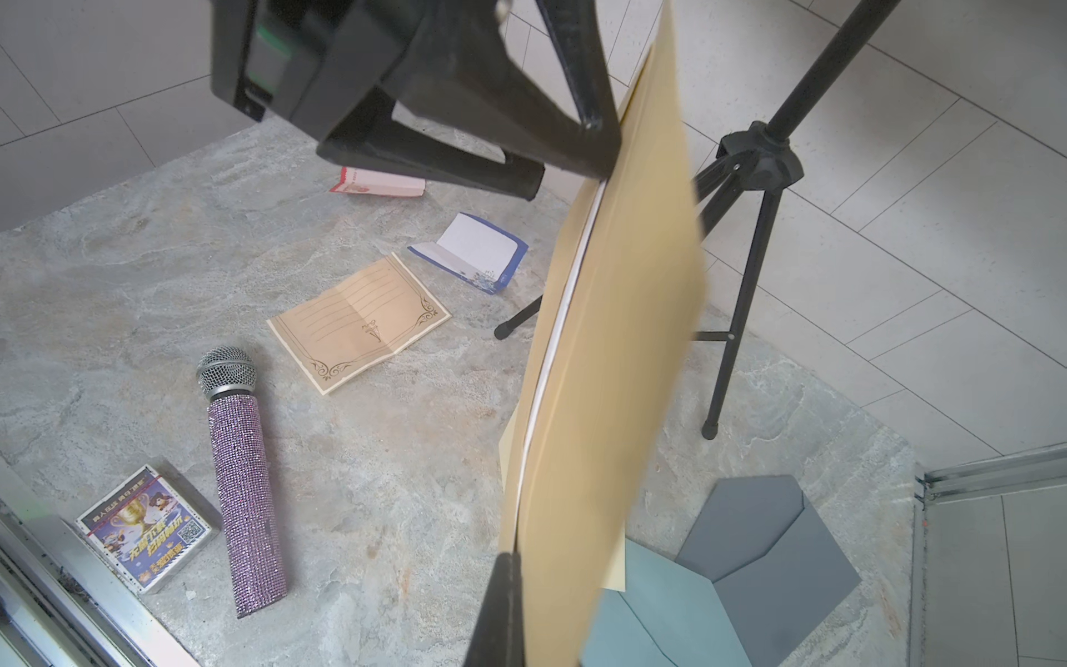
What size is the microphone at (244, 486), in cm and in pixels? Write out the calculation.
Physical size ≈ 23.4 cm
Edge pixels: (221, 346), (265, 606)
Apparent size = √((265 − 221)² + (606 − 346)²) = 264 px
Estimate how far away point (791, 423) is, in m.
0.554
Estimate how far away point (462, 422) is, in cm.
44.9
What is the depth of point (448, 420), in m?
0.447
